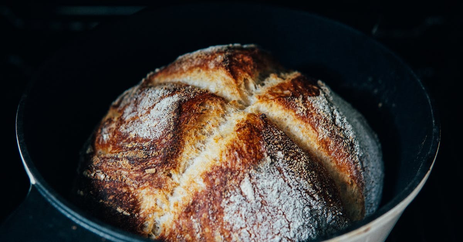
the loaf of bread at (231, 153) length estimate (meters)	0.188
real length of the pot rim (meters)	0.223
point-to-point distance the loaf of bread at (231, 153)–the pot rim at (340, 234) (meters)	0.086
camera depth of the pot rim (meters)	0.296
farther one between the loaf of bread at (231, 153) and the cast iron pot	cast iron pot
